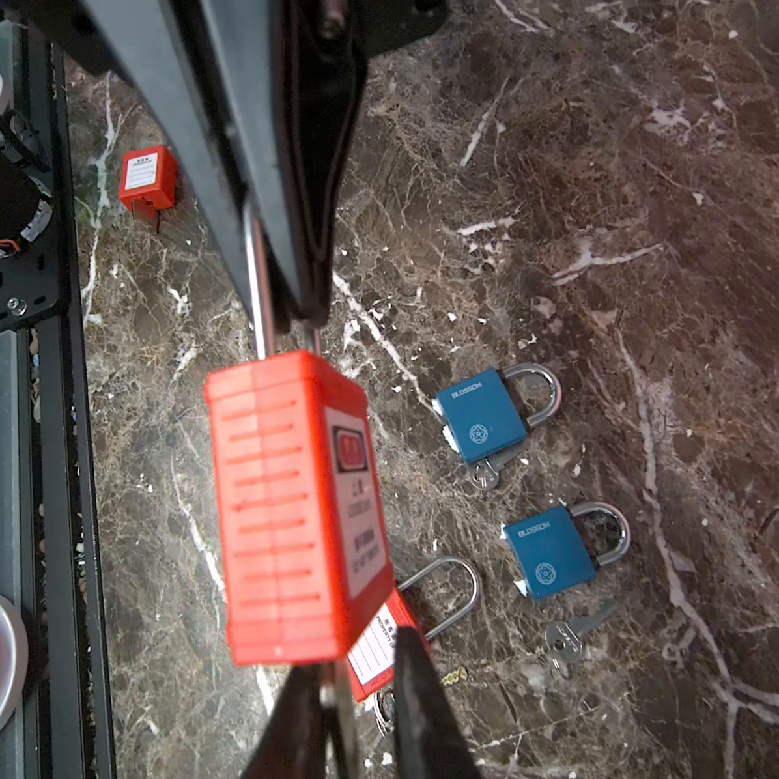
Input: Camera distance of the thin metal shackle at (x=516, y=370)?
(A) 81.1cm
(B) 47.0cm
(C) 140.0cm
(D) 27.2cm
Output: D
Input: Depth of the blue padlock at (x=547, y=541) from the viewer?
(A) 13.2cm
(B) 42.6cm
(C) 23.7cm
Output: C
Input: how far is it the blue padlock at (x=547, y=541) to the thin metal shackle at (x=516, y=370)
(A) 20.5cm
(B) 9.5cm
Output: B
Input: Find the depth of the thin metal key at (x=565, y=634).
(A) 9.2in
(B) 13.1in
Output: A
